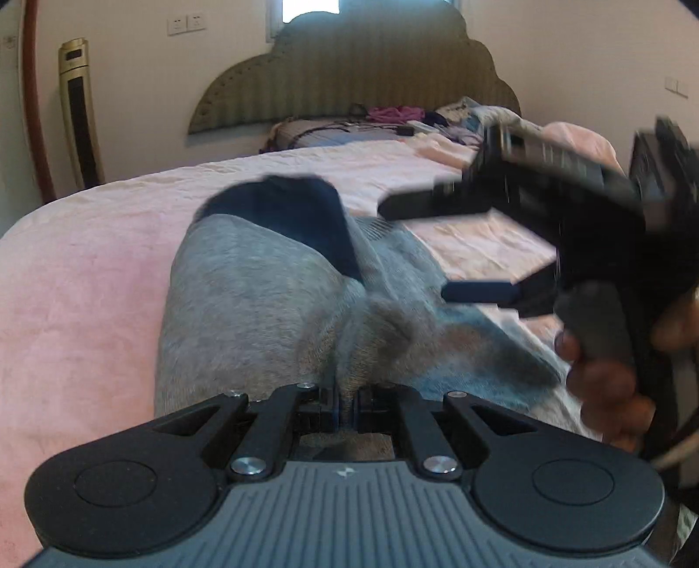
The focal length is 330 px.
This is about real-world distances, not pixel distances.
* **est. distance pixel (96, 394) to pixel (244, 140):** 140.5 centimetres
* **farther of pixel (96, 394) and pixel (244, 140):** Pixel (244, 140)
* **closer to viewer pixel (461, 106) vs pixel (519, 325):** Pixel (519, 325)
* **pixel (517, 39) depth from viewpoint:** 148.5 centimetres
